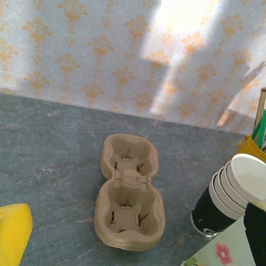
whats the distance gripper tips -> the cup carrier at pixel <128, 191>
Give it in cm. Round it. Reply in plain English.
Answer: The cup carrier at pixel <128, 191> lies roughly 28 cm from the fingertips.
